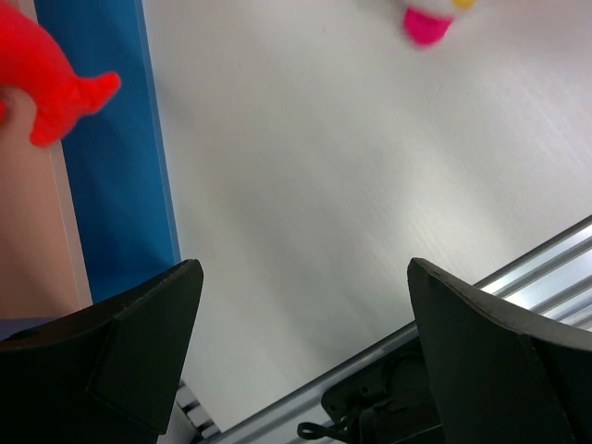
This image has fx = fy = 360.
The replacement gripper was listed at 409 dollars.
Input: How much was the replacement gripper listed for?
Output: 409 dollars
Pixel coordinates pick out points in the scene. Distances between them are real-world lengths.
Input: I'm wondering how far pixel (554, 260) is from pixel (317, 376). Answer in a sentence.
Output: The distance of pixel (317, 376) from pixel (554, 260) is about 25.3 centimetres.
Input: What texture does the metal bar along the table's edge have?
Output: Long parallel grooves
Input: Going by depth from the camera, is pixel (449, 99) the nearer one relative to pixel (317, 376)?
Output: yep
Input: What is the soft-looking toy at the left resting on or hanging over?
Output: It is over the edge of an open box with a blue side.
Input: Any idea how far the red creature at pixel (51, 79) is from pixel (39, 307)? Answer in a sentence.
Output: The segment joining the red creature at pixel (51, 79) and pixel (39, 307) has a length of 16.1 centimetres.
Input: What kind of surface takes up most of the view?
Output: A plain, pale tabletop
Input: I wonder if the red creature at pixel (51, 79) is further away from the camera than pixel (355, 213).
Output: nope
